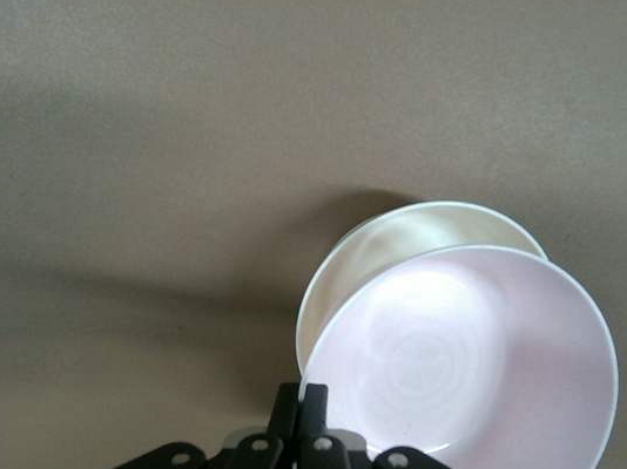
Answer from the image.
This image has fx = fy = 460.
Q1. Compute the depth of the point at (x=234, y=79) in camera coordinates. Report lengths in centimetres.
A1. It's roughly 20.9 centimetres from the lens.

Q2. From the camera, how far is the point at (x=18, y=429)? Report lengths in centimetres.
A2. The point at (x=18, y=429) sits about 23.5 centimetres away.

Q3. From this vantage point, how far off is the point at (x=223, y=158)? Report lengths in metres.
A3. Roughly 0.216 metres from the viewpoint.

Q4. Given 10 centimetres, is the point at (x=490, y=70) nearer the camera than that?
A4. no

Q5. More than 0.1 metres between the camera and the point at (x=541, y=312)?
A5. yes

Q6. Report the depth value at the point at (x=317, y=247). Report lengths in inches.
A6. 8.9 inches from the camera.

